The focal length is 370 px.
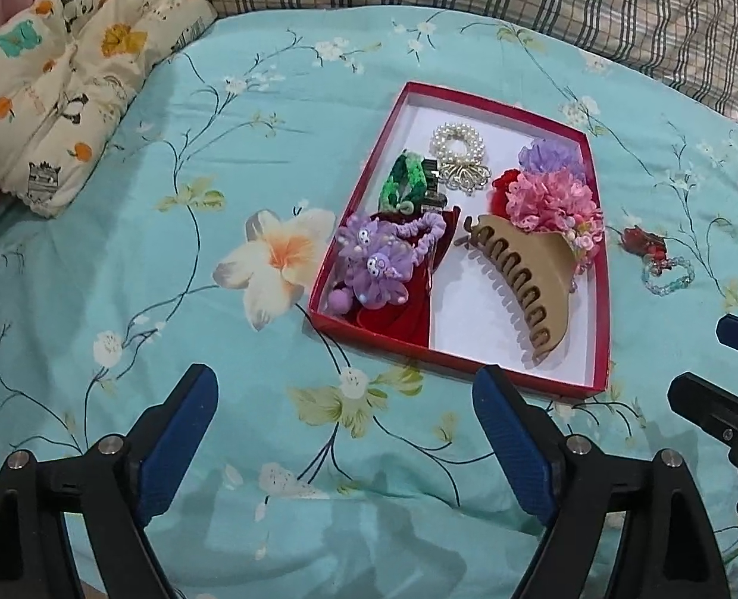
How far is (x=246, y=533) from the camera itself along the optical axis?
0.527 ft

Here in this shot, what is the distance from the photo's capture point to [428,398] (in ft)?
0.73

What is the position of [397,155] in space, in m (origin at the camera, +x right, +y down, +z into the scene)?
(0.028, -0.134, 0.325)

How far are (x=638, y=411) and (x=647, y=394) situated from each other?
0.060 feet

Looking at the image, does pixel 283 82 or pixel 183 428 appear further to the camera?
pixel 283 82

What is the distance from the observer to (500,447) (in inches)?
3.72

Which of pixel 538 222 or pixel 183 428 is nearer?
pixel 183 428

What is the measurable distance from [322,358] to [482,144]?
0.25 metres

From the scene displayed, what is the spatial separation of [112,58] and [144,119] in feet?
0.41

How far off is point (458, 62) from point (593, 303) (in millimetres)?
322

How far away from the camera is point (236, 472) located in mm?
193

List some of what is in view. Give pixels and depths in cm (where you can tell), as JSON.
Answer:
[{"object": "purple doll hair ties", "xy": [372, 264]}, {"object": "green clip", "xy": [403, 176]}, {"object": "bed", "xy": [122, 264], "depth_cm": 26.3}]

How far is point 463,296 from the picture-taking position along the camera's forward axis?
263mm

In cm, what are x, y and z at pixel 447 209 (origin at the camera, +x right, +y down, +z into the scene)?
(6.7, -7.5, 29.9)

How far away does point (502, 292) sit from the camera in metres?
0.27

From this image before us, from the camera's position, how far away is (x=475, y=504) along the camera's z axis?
0.625 ft

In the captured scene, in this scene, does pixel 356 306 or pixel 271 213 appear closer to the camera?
pixel 356 306

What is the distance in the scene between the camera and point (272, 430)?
207mm
